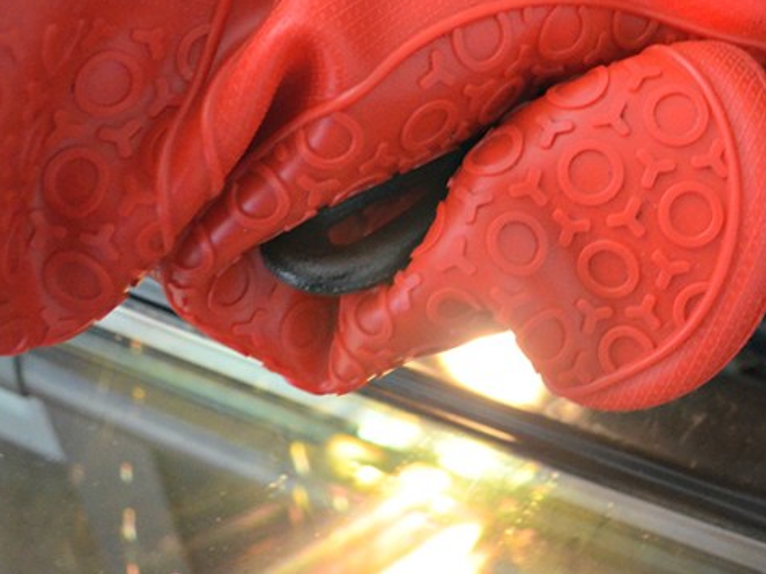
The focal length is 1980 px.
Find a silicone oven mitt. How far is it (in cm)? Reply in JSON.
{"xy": [339, 95], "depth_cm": 49.1}
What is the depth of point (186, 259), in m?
0.515
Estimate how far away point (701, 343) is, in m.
0.510
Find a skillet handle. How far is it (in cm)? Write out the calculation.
Pixel: (373, 249)
Endpoints: (280, 280), (462, 161)
Apparent span = √((462 − 280)² + (280 − 161)²) = 217 px
Real span ≈ 5.8 cm
Distance = focal length × real span / apparent span = 1980 × 5.8 / 217 = 52.9 cm
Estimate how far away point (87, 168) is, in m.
0.494
